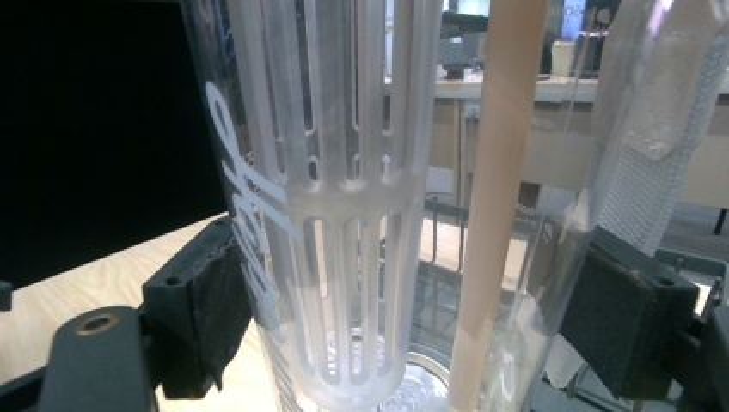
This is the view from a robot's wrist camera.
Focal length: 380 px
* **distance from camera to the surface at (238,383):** 279 mm
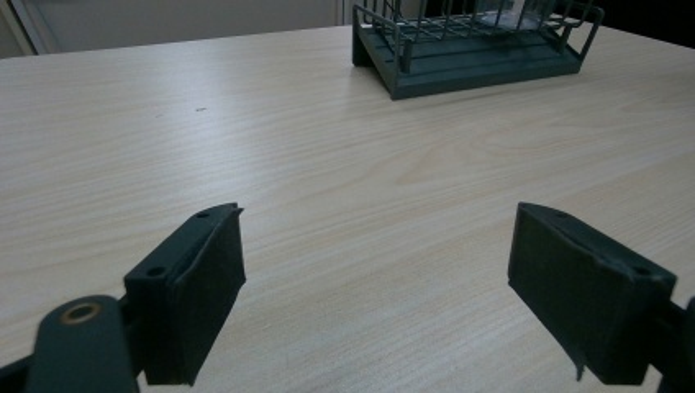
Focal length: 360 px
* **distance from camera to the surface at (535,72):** 387 mm
